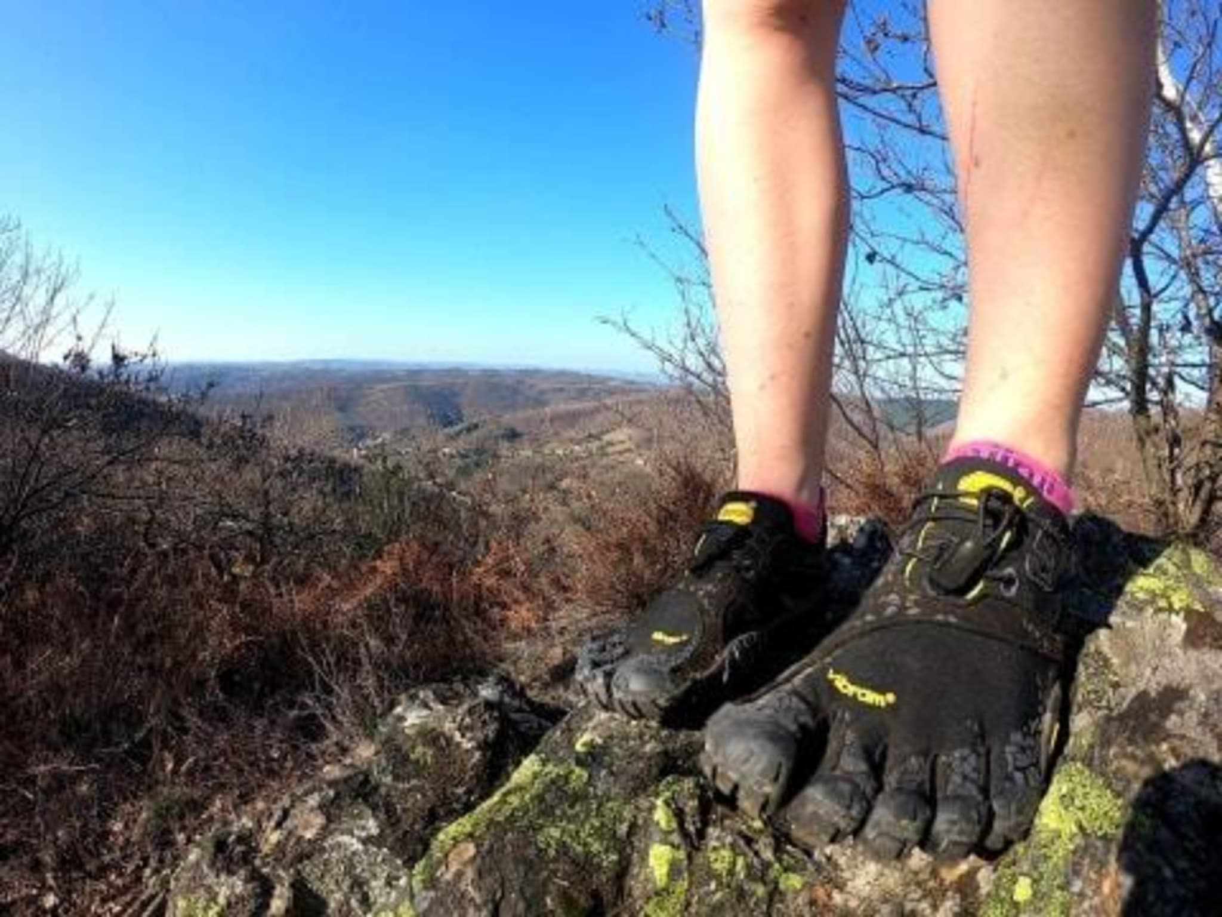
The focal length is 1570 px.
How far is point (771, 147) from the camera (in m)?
1.02
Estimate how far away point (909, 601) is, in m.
0.89
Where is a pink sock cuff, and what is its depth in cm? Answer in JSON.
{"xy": [1021, 467], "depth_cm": 89.3}
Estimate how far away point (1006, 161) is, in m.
0.87
